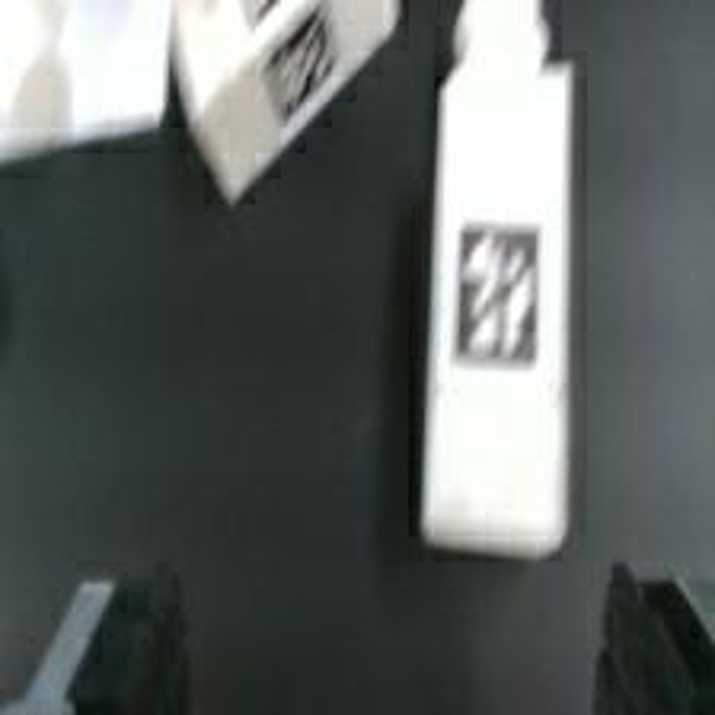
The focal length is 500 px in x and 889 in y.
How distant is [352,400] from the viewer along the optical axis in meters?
0.152

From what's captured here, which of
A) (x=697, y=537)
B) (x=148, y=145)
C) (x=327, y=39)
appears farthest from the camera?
(x=148, y=145)

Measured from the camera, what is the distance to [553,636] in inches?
5.20

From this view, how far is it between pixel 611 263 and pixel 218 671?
13.1cm

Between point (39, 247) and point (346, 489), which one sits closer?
point (346, 489)

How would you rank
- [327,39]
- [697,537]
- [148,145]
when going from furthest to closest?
[148,145]
[327,39]
[697,537]

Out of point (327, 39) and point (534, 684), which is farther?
point (327, 39)

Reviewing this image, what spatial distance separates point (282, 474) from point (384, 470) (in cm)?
3.1

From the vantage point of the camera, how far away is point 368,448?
149 millimetres

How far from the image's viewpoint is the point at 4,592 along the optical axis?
16.1 centimetres

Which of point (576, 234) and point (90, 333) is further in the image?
point (90, 333)

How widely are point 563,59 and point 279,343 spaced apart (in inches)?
4.00

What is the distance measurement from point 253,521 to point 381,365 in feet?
0.153

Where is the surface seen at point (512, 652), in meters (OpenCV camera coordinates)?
(0.039, 0.045, 0.133)

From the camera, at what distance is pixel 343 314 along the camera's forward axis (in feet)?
0.514

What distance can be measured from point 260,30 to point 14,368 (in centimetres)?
11.0

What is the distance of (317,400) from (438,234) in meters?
0.050

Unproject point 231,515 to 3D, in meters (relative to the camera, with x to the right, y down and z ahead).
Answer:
(-0.040, 0.028, 0.153)

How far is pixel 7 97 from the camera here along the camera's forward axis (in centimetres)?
17.9

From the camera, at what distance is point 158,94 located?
179mm

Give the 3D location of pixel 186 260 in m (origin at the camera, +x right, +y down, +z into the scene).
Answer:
(-0.059, -0.017, 0.169)

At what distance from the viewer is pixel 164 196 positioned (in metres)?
0.174

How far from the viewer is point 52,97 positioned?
18.2cm
